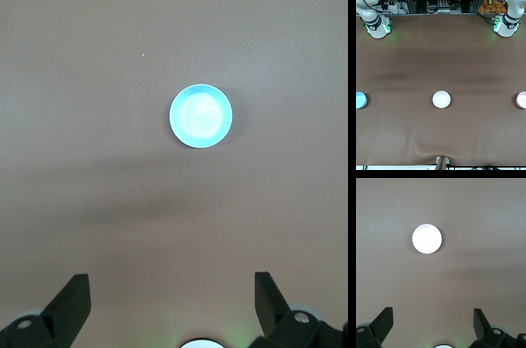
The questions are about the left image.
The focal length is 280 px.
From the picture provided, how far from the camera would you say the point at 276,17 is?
526mm

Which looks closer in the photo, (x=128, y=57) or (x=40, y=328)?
(x=40, y=328)

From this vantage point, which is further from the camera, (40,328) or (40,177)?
(40,177)

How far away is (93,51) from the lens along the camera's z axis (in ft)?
1.881

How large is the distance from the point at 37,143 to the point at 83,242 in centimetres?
24.4

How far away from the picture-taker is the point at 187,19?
0.542 m

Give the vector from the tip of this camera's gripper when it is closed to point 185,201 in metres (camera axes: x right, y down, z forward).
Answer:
(0.026, 0.001, 0.458)

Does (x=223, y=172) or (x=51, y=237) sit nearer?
(x=223, y=172)

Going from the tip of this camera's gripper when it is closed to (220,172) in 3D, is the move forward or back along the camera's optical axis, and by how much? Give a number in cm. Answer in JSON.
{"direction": "forward", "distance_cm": 43.7}

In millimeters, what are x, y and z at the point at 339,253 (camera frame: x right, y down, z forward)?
(378, 182, 614)

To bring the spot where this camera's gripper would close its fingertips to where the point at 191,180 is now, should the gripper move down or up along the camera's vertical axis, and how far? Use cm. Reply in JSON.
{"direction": "up", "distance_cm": 4.5}

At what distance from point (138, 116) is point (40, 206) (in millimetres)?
310

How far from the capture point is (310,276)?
2.074 feet

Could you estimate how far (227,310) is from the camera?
671mm

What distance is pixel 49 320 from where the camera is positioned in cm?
11.6

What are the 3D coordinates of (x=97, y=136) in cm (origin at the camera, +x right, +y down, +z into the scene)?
(-16.2, -8.0, 61.0)

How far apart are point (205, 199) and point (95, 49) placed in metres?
0.383

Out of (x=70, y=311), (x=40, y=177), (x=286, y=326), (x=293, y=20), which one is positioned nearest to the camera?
(x=286, y=326)

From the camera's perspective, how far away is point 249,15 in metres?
0.530

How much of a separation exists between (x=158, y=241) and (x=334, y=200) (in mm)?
399

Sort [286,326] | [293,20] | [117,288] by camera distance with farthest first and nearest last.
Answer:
1. [117,288]
2. [293,20]
3. [286,326]

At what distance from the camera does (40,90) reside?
1.970 feet

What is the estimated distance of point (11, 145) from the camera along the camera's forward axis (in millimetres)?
633

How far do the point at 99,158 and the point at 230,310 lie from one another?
0.475 meters

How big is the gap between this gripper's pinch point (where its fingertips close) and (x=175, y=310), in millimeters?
588

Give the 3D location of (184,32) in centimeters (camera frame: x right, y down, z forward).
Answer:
(2.1, -27.8, 54.8)

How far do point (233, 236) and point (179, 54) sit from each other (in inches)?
15.97
